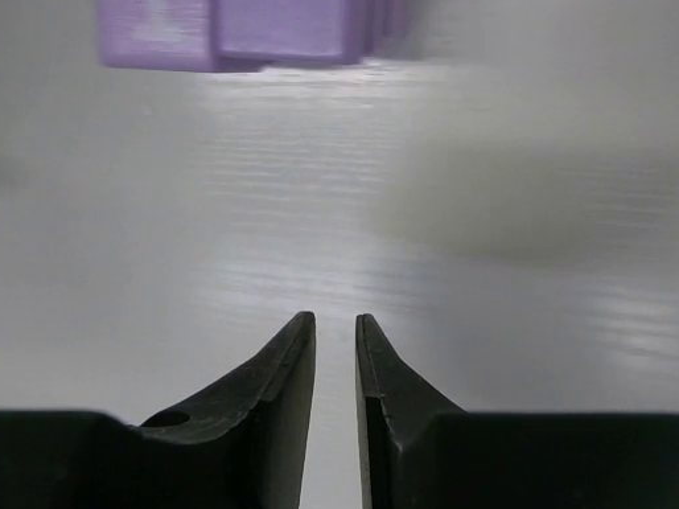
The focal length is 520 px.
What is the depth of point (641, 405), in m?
0.179
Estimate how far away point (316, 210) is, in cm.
18.1
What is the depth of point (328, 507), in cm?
22.7
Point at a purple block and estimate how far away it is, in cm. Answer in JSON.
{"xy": [293, 1], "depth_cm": 10.2}
